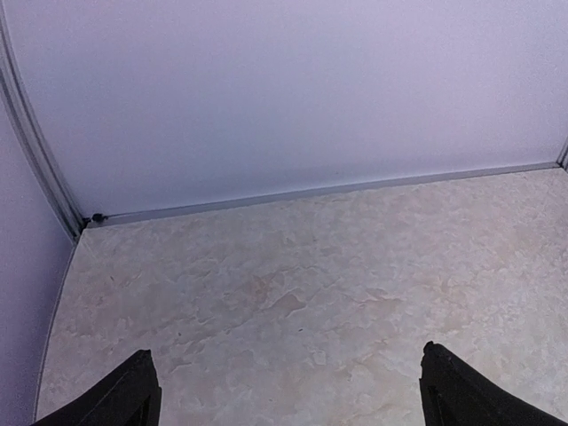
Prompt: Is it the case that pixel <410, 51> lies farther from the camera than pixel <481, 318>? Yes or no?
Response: yes

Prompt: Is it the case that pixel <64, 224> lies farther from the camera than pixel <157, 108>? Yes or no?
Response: yes

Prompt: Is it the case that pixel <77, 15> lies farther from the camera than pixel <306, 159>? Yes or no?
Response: no

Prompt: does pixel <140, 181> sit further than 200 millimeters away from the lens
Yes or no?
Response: yes

